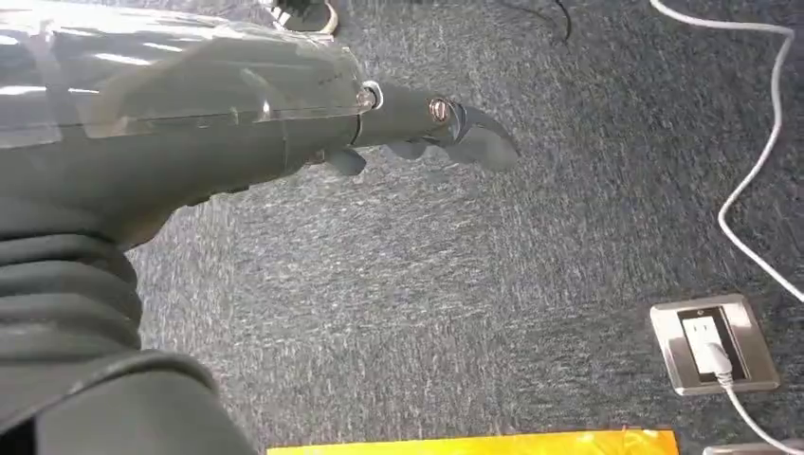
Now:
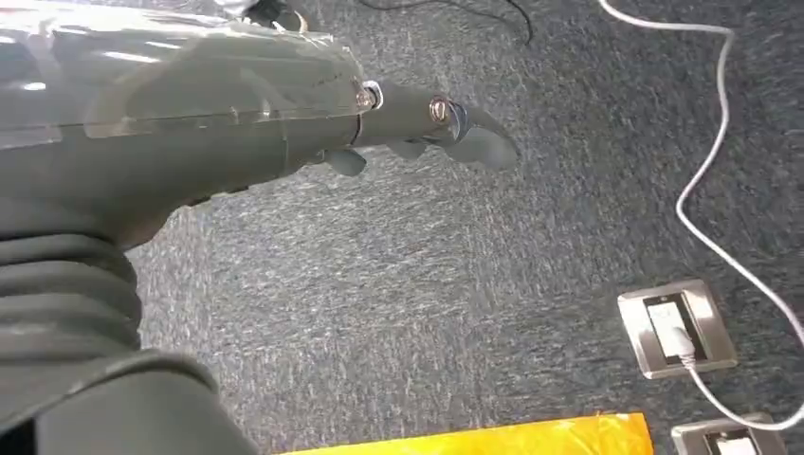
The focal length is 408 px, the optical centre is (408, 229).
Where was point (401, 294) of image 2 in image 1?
[423, 293]
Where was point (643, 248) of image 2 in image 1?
[679, 259]
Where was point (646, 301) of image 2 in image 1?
[680, 314]
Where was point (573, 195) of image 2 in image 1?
[606, 200]
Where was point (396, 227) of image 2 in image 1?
[421, 225]
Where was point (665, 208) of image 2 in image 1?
[705, 217]
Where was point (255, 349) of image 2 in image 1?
[275, 341]
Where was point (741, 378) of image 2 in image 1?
[783, 401]
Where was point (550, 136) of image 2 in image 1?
[584, 137]
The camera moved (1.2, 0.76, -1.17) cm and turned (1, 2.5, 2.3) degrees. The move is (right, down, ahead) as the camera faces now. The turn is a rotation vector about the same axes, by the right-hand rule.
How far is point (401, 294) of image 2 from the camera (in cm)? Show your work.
Same point in image 1: (423, 293)
Lens distortion: small
Without the rotation = (423, 293) rotated by (-1, -2.5, -2.3) degrees = (408, 300)
Parallax in x = 408 - 401 = 7 px, too small to triangulate
Depth ≈ 63.6 cm
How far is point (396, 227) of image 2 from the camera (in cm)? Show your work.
Same point in image 1: (421, 225)
Lens distortion: small
Without the rotation = (421, 225) rotated by (-1, -2.5, -2.3) degrees = (403, 232)
Parallax in x = 403 - 396 = 7 px, too small to triangulate
Depth ≈ 67.0 cm
